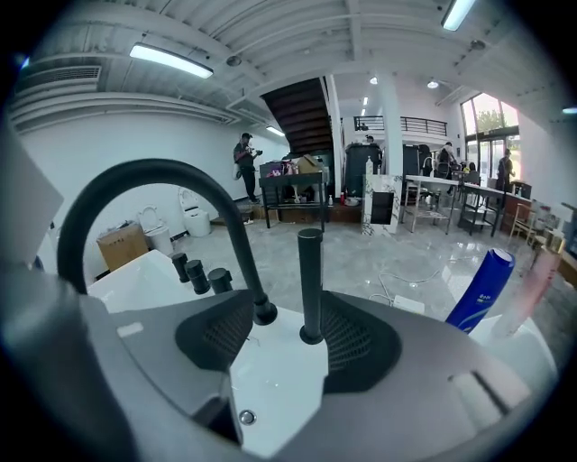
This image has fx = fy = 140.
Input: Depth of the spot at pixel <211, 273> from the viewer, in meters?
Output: Somewhere near 0.262 meters.
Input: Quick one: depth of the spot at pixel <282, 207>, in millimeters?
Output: 2344 millimeters or so.
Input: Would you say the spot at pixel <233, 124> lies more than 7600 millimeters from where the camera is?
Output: no
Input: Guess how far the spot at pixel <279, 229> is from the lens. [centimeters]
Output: Its depth is about 230.7 centimeters.
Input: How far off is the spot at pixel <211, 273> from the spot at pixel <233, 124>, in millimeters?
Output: Just about 4633 millimeters.
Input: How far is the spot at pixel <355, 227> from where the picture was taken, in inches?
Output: It's about 79.8 inches away.
